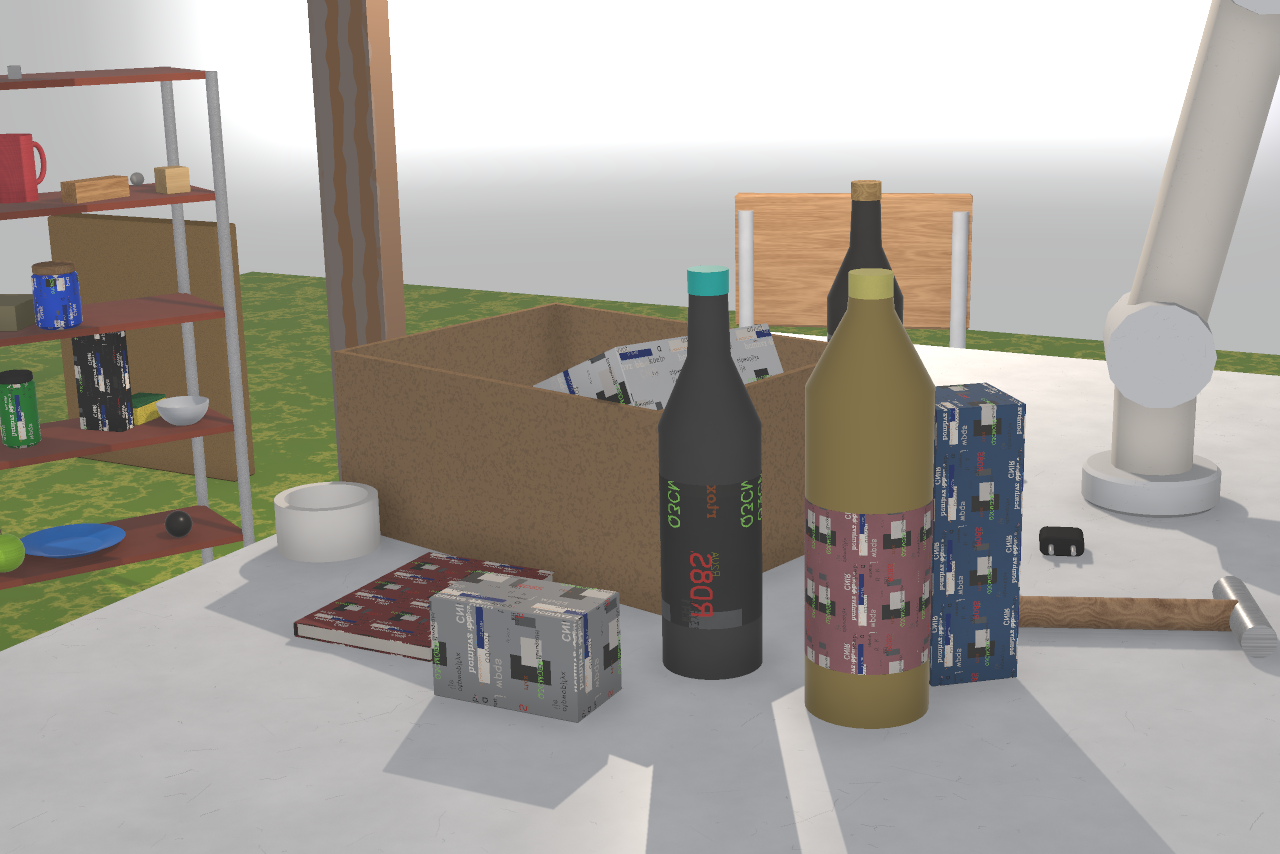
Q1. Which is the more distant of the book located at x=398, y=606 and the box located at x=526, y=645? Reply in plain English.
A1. Seen from the camera, of the book located at x=398, y=606 and the box located at x=526, y=645 the further one is the book.

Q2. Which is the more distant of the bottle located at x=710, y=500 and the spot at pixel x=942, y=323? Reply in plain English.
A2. Seen from the camera, of the bottle located at x=710, y=500 and the spot at pixel x=942, y=323 the further one is the spot at pixel x=942, y=323.

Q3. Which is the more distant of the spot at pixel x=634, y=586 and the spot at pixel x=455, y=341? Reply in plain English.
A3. Seen from the camera, of the spot at pixel x=634, y=586 and the spot at pixel x=455, y=341 the further one is the spot at pixel x=455, y=341.

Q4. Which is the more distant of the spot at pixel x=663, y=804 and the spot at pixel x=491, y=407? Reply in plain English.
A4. Seen from the camera, of the spot at pixel x=663, y=804 and the spot at pixel x=491, y=407 the further one is the spot at pixel x=491, y=407.

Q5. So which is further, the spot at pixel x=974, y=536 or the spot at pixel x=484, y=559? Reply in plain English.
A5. Checking the spot at pixel x=974, y=536 against the spot at pixel x=484, y=559, the farther from the camera turns out to be the spot at pixel x=484, y=559.

